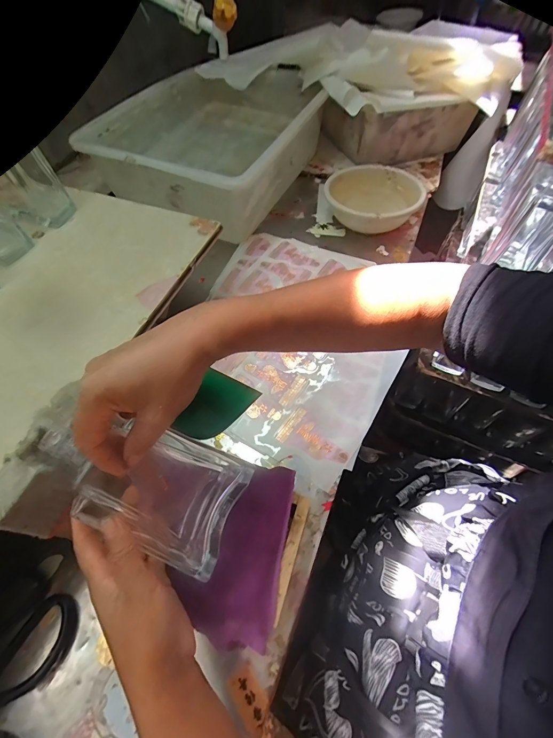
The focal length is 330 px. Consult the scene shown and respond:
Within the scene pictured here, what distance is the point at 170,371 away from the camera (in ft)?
0.728

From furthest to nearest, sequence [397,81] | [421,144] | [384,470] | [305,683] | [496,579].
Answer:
[421,144]
[397,81]
[384,470]
[305,683]
[496,579]

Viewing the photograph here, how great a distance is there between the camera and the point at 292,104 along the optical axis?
0.791m

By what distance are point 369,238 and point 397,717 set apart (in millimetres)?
689

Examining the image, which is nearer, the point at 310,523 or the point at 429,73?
the point at 310,523

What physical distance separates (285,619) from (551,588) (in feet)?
0.829

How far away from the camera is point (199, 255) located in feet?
1.503

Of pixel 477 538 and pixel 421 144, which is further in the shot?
pixel 421 144

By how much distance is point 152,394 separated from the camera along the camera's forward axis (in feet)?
0.727

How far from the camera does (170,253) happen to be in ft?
1.492

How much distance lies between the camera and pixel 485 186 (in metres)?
0.630

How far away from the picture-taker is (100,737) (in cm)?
29.8

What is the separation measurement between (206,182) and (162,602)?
55.3 centimetres

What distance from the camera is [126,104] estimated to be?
701 millimetres

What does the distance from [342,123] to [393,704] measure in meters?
1.013

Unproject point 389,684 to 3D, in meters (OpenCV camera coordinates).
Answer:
(0.102, 0.284, 0.294)

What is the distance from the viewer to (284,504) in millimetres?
358

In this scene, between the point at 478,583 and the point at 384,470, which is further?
the point at 384,470

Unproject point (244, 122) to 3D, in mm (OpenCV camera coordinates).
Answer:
(-75, -584, 774)

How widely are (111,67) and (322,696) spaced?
1.402 metres

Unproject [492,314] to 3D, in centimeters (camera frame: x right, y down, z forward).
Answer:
(15.6, -3.9, 23.6)

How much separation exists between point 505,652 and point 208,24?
942 millimetres

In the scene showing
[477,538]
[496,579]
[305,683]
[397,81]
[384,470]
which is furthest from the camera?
[397,81]
